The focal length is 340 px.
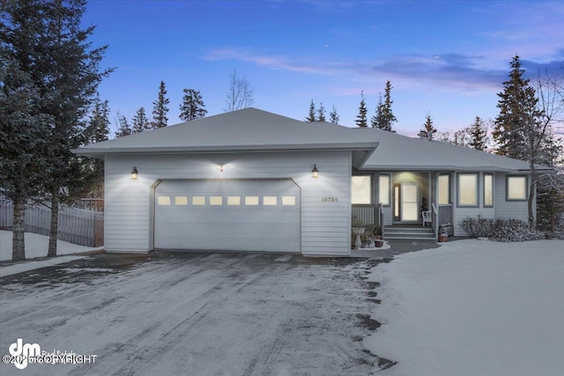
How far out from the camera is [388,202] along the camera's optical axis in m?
14.7

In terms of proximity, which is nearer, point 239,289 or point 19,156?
point 239,289

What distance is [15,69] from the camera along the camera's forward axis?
848 cm

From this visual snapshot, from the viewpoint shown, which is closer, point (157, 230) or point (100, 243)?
point (157, 230)

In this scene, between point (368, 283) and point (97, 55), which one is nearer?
point (368, 283)

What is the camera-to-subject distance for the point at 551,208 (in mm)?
20219

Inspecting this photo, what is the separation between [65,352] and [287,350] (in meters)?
2.34

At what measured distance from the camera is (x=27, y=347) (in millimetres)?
3730

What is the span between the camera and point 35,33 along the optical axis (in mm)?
10367

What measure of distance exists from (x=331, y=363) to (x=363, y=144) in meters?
6.52

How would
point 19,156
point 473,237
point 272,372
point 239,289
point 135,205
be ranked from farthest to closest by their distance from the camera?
point 473,237 → point 135,205 → point 19,156 → point 239,289 → point 272,372

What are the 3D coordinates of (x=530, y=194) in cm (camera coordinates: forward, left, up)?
(1462, -1065, -26)

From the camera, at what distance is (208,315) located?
4754mm

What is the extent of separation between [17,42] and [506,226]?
702 inches

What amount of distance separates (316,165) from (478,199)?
835 centimetres

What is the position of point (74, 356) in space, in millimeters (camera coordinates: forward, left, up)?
(3504, 2134, -1731)

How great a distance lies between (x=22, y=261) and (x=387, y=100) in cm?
3769

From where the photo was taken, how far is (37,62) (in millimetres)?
10633

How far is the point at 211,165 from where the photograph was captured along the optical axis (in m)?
10.3

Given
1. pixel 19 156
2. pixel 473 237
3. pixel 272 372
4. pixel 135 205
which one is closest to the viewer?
pixel 272 372

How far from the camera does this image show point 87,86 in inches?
466

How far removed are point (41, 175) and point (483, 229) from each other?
1542 centimetres

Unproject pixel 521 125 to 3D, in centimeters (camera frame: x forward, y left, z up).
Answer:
(2078, -1459, 382)
